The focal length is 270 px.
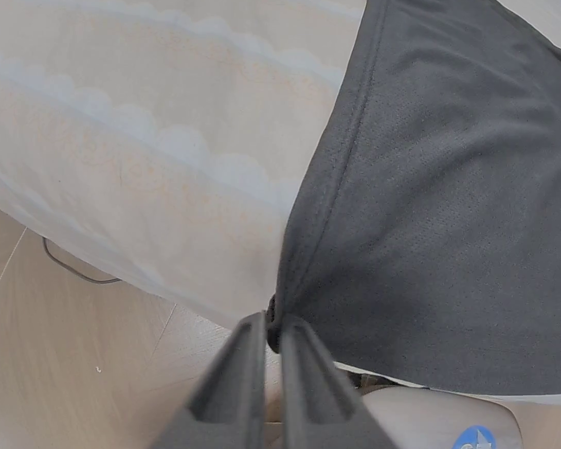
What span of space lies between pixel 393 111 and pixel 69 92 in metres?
0.174

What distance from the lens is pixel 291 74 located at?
125mm

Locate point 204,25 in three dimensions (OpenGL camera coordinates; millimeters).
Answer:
(-45, 117, -127)

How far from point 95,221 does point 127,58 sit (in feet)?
0.293

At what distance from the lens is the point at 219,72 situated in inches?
4.69

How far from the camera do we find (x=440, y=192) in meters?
0.118

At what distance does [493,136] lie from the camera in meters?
0.128

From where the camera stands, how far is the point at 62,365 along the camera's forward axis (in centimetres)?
41.9

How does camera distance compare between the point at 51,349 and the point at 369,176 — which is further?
the point at 51,349

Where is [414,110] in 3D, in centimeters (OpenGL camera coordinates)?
(7.3, 5.9, -12.7)

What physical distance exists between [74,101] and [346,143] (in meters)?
0.139

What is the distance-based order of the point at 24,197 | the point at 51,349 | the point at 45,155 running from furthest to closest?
the point at 51,349 → the point at 24,197 → the point at 45,155

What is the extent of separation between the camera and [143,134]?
106 mm

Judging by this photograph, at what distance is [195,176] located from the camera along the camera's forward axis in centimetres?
10.7

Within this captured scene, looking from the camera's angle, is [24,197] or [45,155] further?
[24,197]

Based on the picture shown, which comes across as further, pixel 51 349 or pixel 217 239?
pixel 51 349

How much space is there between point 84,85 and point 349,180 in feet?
0.472

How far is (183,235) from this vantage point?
0.346ft

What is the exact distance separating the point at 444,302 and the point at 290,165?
0.308 ft

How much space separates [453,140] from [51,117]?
0.698 ft

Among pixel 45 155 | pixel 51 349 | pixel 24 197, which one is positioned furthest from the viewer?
pixel 51 349

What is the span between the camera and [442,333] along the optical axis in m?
0.114

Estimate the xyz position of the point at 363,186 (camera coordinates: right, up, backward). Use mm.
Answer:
(37, 16, -113)
